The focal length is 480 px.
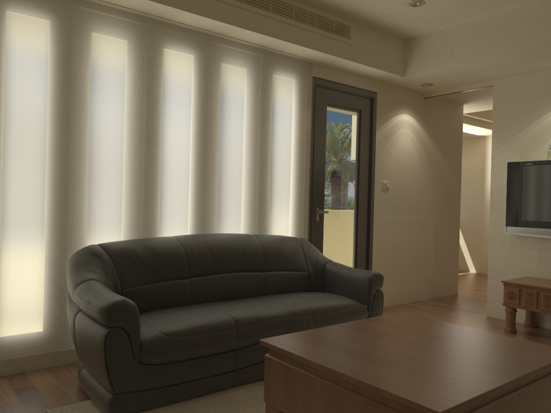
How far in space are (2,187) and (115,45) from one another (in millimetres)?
1290

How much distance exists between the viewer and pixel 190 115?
12.9ft

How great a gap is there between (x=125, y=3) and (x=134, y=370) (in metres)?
2.53

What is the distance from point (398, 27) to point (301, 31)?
1186 millimetres

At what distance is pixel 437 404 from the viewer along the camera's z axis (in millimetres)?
1710

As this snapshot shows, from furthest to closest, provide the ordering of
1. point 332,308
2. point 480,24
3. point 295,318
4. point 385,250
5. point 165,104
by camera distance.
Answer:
point 385,250 → point 480,24 → point 165,104 → point 332,308 → point 295,318

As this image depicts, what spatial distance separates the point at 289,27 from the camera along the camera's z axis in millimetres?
4197

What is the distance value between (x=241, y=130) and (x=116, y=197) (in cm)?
127

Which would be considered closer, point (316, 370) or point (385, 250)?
point (316, 370)

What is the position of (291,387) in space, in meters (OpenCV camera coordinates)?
(0.08, 0.87, 2.28)

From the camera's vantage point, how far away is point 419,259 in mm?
5989

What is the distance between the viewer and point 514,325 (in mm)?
4549

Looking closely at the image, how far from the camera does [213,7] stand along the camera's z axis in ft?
12.2

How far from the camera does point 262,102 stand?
438cm

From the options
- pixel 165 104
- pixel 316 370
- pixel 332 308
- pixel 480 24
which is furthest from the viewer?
pixel 480 24

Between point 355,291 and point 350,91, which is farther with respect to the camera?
point 350,91

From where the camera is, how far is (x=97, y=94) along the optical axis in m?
3.46

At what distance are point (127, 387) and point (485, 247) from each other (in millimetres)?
7604

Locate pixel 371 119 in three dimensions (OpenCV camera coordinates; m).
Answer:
(1.08, -0.98, 5.38)

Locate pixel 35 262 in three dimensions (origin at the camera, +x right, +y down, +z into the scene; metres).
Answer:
(-1.62, 0.38, 3.22)

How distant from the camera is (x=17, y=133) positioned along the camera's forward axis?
3.14 m

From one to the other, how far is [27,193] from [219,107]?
5.50 ft

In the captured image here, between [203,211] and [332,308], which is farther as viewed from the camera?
[203,211]
